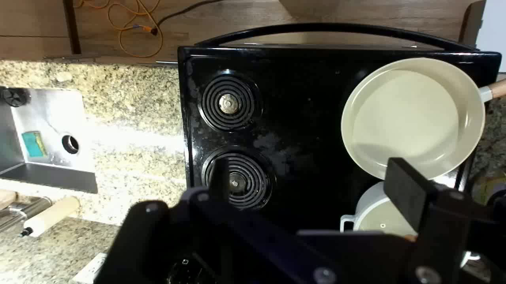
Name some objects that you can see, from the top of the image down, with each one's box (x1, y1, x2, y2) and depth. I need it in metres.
1. black electric stove: [178, 47, 501, 230]; 0.790 m
2. cream frying pan: [341, 58, 506, 179]; 0.698 m
3. stainless steel sink: [0, 87, 97, 193]; 1.266 m
4. white cooking pot: [340, 182, 480, 267]; 0.717 m
5. paper towel roll: [21, 196, 79, 237]; 0.965 m

